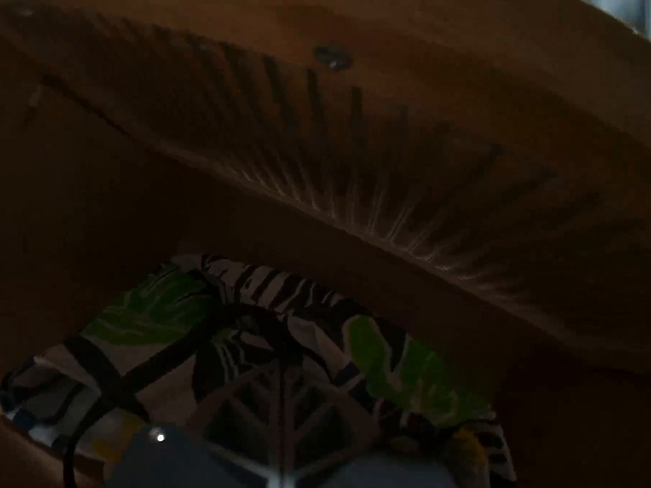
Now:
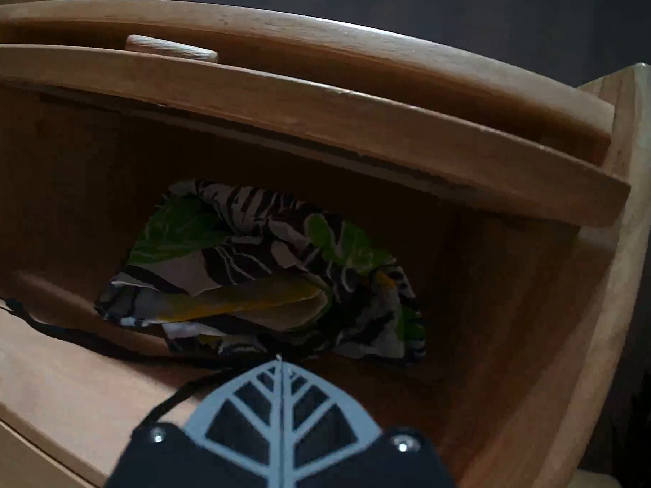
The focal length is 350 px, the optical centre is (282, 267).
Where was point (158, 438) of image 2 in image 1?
on the gripper
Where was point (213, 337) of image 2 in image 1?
out of view
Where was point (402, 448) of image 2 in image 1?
on the gripper
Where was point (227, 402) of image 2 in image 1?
on the gripper
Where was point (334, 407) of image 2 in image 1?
on the gripper
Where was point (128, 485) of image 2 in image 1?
on the gripper
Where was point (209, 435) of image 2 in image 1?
on the gripper
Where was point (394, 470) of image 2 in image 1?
on the gripper
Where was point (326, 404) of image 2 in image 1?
on the gripper
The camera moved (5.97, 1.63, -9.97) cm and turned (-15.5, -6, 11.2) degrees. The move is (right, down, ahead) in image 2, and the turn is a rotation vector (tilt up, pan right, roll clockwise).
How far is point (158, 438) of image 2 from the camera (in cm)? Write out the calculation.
In image 1: it moves with the camera, so can't triangulate
Depth by eye ≈ 7.3 cm
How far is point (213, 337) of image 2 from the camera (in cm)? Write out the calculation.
In image 1: out of view, so can't triangulate
Depth by eye ≈ 23.1 cm
